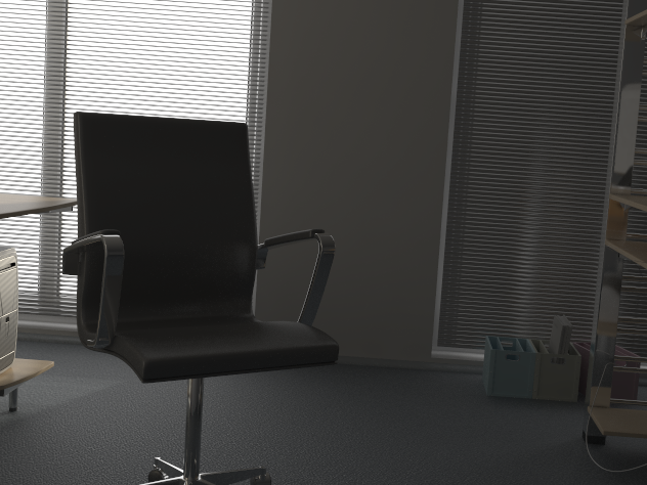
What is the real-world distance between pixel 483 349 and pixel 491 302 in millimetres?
220

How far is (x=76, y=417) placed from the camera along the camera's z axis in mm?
3191

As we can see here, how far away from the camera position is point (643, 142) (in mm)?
3910

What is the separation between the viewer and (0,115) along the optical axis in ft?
14.0

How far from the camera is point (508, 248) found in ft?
13.2

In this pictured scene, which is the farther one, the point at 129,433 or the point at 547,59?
the point at 547,59

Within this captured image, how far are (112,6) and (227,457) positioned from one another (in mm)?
2156

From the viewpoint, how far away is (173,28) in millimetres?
4046

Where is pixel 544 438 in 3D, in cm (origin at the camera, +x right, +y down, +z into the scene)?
(79, 70, 320)

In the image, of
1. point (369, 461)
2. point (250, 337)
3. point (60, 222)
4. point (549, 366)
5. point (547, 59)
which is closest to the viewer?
point (250, 337)

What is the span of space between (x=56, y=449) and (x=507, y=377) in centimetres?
176

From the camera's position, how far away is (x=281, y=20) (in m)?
3.92

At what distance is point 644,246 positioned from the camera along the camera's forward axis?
2.93m

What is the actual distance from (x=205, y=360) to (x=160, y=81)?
2.42 metres

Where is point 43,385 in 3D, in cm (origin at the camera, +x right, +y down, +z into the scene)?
(-106, 54, 354)

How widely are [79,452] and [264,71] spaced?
194 centimetres

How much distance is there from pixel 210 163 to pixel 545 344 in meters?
2.10

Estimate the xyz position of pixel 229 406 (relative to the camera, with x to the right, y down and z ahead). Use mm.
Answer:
(-342, 604, 3391)

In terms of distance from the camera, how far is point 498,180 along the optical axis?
399 cm

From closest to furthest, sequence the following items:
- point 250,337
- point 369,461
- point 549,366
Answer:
point 250,337, point 369,461, point 549,366

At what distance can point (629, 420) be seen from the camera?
3.01m

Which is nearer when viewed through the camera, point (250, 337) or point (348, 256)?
point (250, 337)

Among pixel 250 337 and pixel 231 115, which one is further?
pixel 231 115
